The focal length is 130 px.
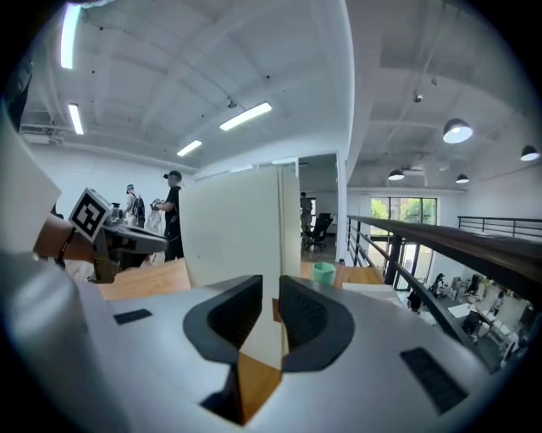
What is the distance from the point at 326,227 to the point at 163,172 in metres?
6.019

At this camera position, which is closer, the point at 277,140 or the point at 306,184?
the point at 277,140

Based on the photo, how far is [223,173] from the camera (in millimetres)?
3993

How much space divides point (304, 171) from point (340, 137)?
3.009 metres

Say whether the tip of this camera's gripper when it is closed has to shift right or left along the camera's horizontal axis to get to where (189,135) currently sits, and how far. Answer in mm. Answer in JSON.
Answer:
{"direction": "left", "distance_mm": 2773}

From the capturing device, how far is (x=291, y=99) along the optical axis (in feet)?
7.655

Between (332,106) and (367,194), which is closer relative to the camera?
(332,106)

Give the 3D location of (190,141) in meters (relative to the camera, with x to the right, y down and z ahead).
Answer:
(-2.947, -2.620, 3.863)

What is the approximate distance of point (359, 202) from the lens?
190.68 inches

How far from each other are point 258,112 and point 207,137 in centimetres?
275.1

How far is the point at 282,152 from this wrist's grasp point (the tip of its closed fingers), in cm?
335.8

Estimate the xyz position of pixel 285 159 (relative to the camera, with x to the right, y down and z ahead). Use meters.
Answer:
(0.375, -1.328, 3.002)

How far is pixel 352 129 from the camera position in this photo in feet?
4.418

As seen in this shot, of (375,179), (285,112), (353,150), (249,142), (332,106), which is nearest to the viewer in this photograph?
(353,150)

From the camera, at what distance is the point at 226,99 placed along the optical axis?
2.372 m

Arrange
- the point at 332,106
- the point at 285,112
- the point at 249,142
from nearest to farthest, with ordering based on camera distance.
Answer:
the point at 332,106 < the point at 285,112 < the point at 249,142

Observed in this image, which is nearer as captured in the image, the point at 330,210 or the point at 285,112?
the point at 285,112

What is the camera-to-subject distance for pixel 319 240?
134.67 inches

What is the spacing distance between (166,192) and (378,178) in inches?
326.14

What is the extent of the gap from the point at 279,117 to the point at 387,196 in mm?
5148

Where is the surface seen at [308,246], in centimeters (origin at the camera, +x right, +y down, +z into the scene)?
(113.8, 100.5, 366.6)

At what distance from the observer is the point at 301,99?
7.550 ft

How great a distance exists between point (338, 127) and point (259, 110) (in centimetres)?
179.5

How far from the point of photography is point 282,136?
303.6cm

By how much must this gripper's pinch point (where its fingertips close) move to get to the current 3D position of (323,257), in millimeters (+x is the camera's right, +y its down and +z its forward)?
(1291, 1022, 2747)

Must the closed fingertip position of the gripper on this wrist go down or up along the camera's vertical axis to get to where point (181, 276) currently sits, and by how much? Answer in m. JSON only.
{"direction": "down", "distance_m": 0.226}

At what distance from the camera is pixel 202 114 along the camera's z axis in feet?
9.084
